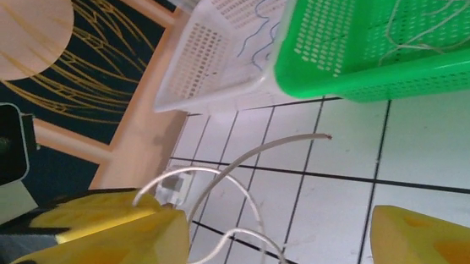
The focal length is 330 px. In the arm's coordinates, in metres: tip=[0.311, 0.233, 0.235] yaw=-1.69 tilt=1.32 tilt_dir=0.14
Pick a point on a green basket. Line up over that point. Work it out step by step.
Green basket: pixel (335, 44)
Going straight down, the gripper lands: below the image
Gap right in the image ≈ -0.062 m
Gap up in the image ≈ 0.302 m
Image right, in the arm's axes = (cos(yaw), sin(yaw)) = (cos(-1.69), sin(-1.69)) = (-0.119, -0.993)
Image up, in the arm's axes = (-sin(yaw), cos(yaw)) = (0.993, -0.119)
Move = gap right × image right + gap up × image up = -0.062 × (-0.119, -0.993) + 0.302 × (0.993, -0.119) = (0.307, 0.026) m
Goal = tip + move = (0.311, 0.233) + (0.307, 0.026) = (0.618, 0.259) m
Length of the move = √(0.307² + 0.026²) = 0.308 m
Lined up already (within 0.02 m)? 0.308 ≥ 0.02, so no
